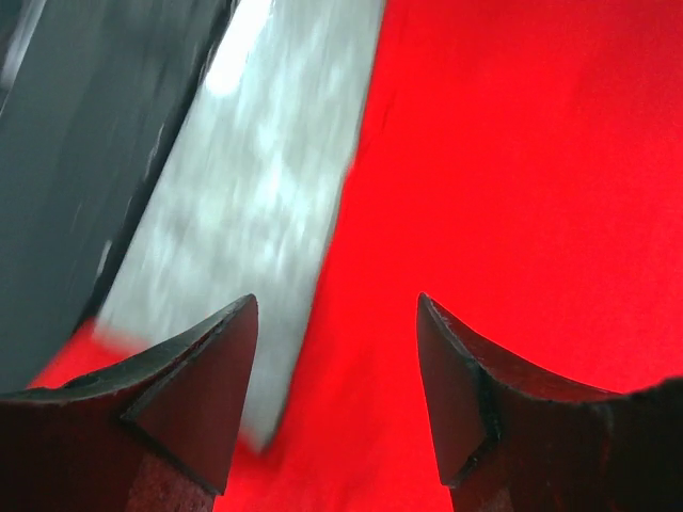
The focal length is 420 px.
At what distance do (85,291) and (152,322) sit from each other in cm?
3.5

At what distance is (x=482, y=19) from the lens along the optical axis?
0.683 feet

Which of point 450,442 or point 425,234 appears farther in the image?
point 425,234

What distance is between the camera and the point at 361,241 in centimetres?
22.4

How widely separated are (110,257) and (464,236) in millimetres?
183

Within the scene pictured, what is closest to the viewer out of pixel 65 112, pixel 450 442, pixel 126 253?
pixel 450 442

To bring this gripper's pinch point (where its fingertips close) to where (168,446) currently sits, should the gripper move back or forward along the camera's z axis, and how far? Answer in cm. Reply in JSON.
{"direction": "back", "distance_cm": 7.2}

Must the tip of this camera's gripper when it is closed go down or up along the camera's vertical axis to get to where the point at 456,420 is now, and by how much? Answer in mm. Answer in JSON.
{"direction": "down", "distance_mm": 18}

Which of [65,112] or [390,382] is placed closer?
[65,112]

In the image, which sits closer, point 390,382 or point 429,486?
point 390,382

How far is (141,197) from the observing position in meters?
0.202

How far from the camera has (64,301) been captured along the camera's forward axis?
0.205 meters

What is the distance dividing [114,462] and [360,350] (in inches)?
7.12

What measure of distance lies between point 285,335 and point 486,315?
11.6cm

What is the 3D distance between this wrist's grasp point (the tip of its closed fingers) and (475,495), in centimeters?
8.0

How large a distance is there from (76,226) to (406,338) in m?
0.178

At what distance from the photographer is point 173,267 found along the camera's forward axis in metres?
0.212

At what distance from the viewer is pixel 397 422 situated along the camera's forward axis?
0.827 ft

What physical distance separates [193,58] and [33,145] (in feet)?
0.268

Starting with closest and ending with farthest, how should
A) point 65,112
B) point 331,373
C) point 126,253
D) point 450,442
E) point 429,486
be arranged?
point 450,442 → point 65,112 → point 126,253 → point 331,373 → point 429,486

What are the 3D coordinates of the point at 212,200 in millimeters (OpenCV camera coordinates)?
(-68, -27, 208)

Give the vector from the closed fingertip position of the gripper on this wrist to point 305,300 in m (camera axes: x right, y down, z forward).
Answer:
(-0.018, 0.007, 0.078)

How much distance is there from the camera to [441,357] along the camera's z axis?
10.6cm

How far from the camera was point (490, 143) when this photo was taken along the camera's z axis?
22.3 cm

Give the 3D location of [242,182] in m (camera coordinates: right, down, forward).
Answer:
(-0.053, -0.035, 0.209)

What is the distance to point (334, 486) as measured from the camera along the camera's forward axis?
0.254m

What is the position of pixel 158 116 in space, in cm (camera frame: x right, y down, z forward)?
(-8.9, -6.4, 19.5)
